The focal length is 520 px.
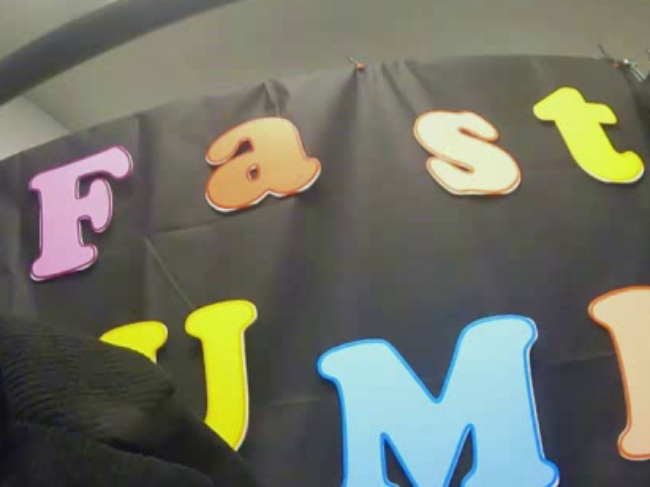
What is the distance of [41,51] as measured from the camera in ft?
0.462

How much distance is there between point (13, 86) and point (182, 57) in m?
2.533

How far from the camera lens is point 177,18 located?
0.143 m

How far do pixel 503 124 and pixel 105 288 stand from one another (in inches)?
34.15

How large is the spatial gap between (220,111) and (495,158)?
0.574 meters

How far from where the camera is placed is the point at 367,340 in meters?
0.761

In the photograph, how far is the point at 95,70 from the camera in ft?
7.596

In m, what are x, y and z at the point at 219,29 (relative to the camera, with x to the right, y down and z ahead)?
(-0.387, -1.223, 2.290)

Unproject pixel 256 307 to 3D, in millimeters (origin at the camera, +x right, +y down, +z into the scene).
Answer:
(-112, 119, 821)

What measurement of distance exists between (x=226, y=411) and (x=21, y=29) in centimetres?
230.9

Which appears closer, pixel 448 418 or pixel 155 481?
pixel 155 481

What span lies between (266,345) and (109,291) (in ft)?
1.112

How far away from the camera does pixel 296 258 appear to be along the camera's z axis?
85.5 centimetres

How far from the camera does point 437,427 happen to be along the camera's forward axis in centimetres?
67.8

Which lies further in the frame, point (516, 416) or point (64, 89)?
point (64, 89)

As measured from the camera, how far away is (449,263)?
2.651 ft

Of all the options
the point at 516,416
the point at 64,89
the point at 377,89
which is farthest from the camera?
the point at 64,89

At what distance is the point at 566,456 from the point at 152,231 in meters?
0.844

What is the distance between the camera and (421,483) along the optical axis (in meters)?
0.641

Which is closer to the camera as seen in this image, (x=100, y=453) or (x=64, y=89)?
(x=100, y=453)

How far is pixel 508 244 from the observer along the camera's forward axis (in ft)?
2.659

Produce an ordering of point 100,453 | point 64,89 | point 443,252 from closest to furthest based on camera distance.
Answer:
point 100,453 < point 443,252 < point 64,89

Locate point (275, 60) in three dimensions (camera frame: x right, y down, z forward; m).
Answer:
(-0.160, -1.102, 2.546)
